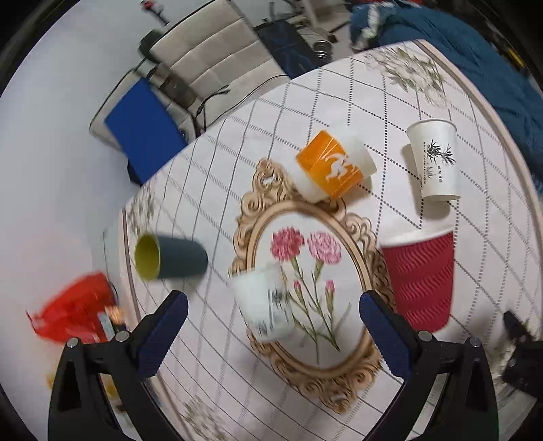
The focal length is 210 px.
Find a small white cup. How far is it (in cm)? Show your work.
Location: (263, 304)
Edges: (239, 310), (286, 297)
Span in the image = sqrt((286 - 239)**2 + (310 - 297)**2) = 49 px
Physical span ~ 5.8 cm
Depth = focal length * physical span / span in the image = 210 * 5.8 / 49 = 24.9 cm
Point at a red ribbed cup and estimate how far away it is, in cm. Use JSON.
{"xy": [419, 275], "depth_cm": 15.7}
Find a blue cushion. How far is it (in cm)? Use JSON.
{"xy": [143, 126], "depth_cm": 70.2}
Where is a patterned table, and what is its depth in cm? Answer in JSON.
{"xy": [210, 190], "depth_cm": 35.3}
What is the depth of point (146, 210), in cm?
43.1
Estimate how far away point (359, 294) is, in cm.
24.1
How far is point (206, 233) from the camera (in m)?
0.346
